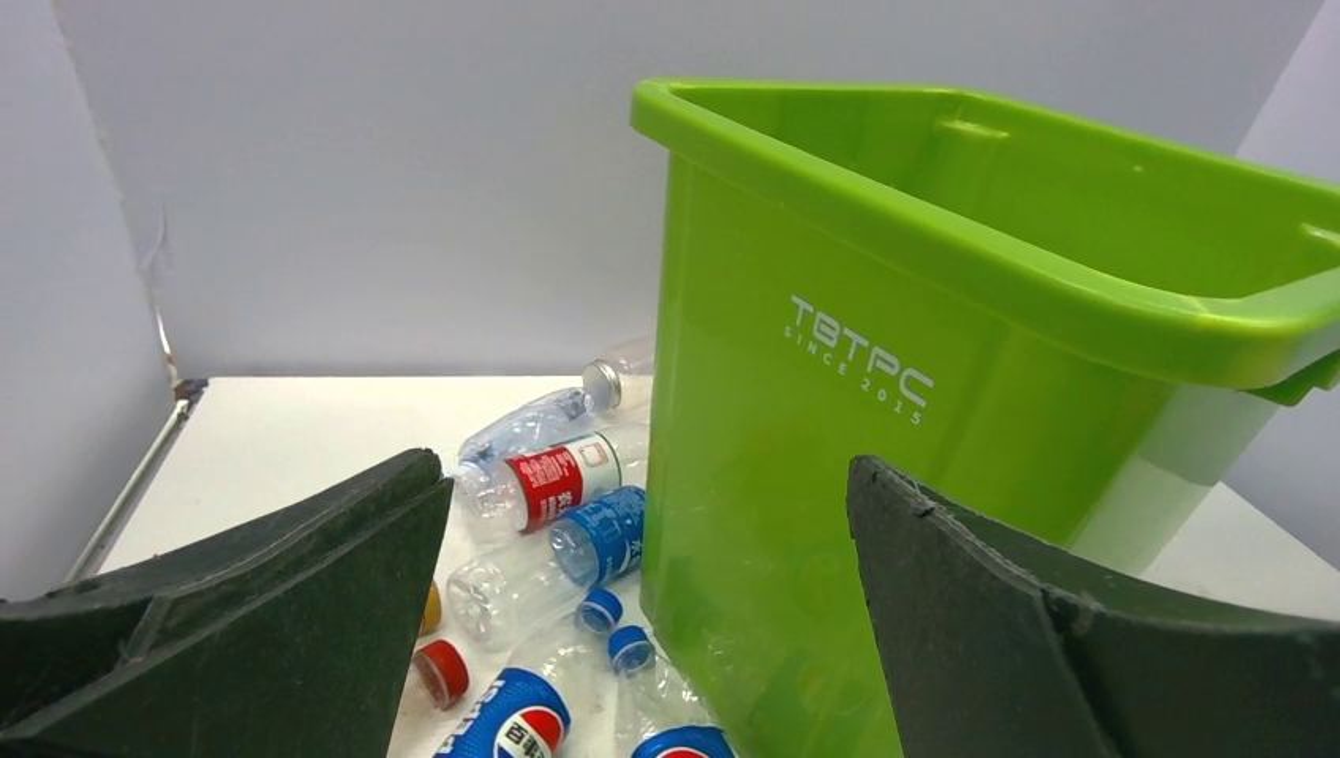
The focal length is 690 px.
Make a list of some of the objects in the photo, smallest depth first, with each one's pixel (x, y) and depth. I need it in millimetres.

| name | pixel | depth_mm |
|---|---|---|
| green plastic bin | [1067, 329] | 186 |
| clear plastic bottle | [545, 689] | 415 |
| clear plastic bottle | [659, 714] | 456 |
| clear plastic bottle | [498, 596] | 515 |
| clear plastic bottle | [498, 501] | 565 |
| clear plastic bottle | [549, 419] | 670 |
| clear plastic bottle | [620, 378] | 719 |

